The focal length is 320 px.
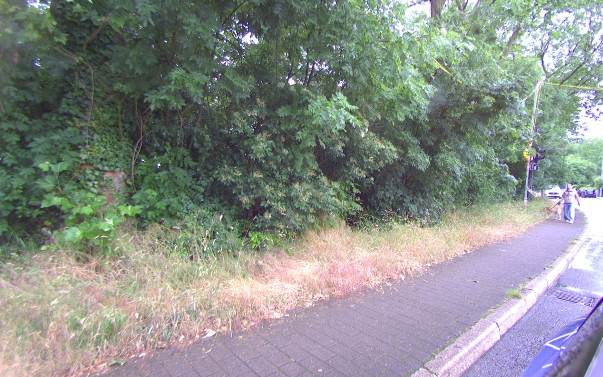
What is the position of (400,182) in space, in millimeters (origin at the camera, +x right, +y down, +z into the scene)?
(2822, -180, 9123)

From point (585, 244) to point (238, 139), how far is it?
945 centimetres

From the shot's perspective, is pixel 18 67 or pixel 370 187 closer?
pixel 18 67

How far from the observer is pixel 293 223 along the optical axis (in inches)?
202

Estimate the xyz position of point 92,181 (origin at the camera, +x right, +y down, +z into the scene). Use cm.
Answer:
(-253, -8, 385)

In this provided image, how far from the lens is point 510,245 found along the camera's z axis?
24.7 feet

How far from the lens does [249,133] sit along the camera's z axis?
480cm

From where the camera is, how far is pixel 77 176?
377cm

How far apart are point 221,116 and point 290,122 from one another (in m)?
1.07

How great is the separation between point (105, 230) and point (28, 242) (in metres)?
1.22

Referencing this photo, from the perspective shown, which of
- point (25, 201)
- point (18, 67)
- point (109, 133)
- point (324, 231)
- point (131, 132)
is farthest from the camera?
point (324, 231)

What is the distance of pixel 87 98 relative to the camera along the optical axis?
3.82 meters

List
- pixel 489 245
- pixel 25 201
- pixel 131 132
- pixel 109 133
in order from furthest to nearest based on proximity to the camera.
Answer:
pixel 489 245, pixel 131 132, pixel 109 133, pixel 25 201

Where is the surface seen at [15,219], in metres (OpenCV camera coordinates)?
(-3.25, 0.34, 3.61)

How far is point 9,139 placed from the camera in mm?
3254

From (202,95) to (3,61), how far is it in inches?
69.8

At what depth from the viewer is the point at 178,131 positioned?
167 inches

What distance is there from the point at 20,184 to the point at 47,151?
42 centimetres

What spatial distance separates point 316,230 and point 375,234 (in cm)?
132

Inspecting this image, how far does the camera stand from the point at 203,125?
4733mm

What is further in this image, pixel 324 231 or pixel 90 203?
pixel 324 231

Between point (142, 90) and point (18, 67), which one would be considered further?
point (142, 90)

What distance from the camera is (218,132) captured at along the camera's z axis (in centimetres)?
478
